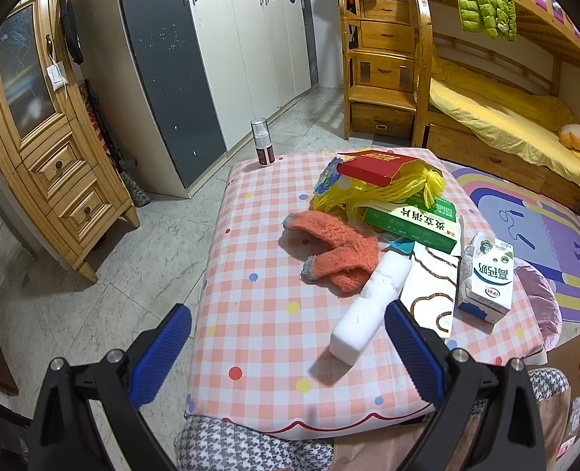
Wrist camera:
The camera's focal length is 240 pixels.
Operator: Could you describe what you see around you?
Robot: I'm looking at a table with a pink checked covering, with boxes, a crinkly yellow item, a long white object and a small can on it. Behind it is a room with a tiled floor, tall cabinets and a wooden bunk bed with yellow bedding. A wooden cabinet with drawers stands on the left.
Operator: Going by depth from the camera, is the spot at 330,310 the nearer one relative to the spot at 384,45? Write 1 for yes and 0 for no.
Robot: 1
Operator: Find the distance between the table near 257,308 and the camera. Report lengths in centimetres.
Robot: 26.8 centimetres
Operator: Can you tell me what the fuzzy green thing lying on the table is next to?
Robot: The fuzzy thing on the table is reddish-orange, not green, and it's next to a long white object.
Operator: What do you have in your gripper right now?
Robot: Nothing, it's open and empty.
